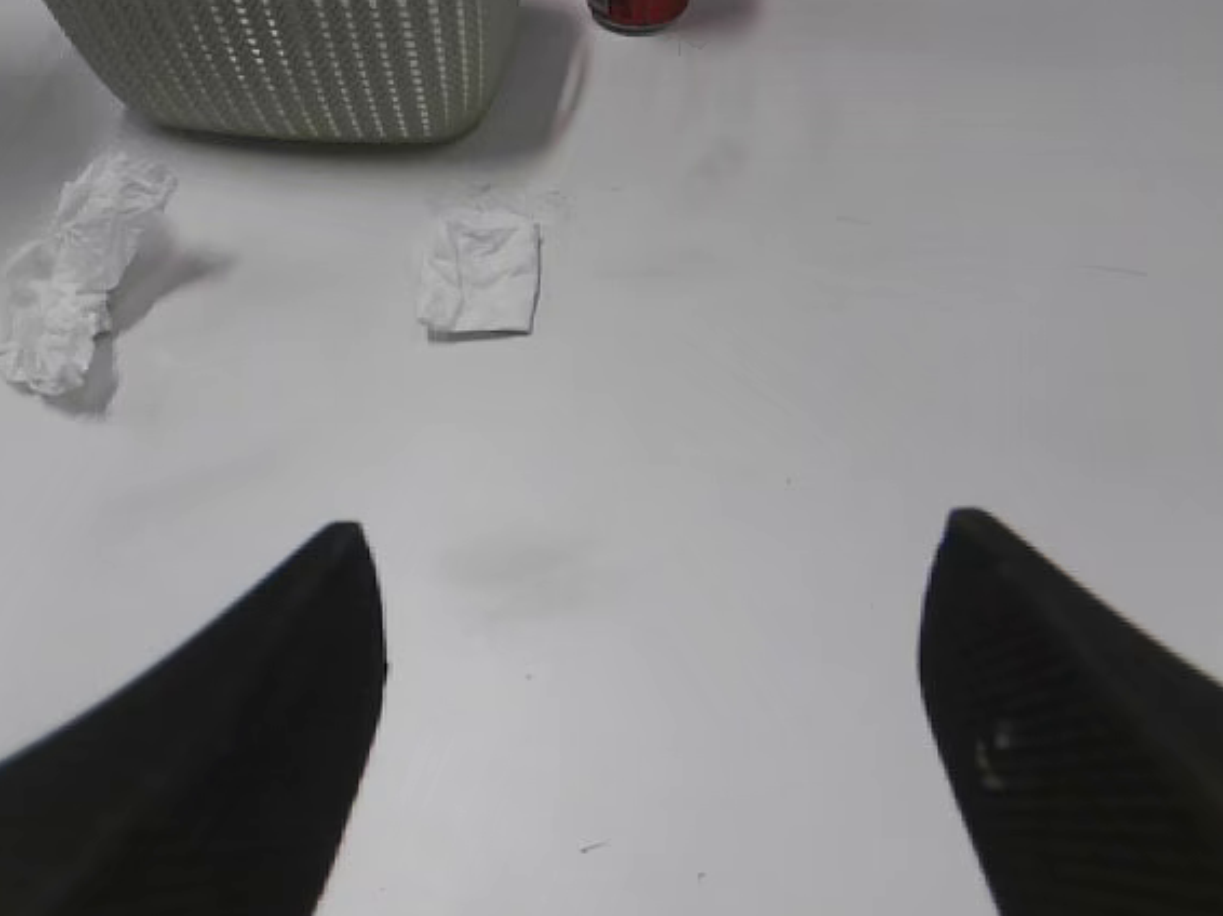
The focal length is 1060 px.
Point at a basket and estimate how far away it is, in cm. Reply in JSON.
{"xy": [277, 55], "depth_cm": 44.7}
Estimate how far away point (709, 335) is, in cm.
42.4
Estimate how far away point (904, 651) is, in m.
0.34
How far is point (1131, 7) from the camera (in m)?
0.57
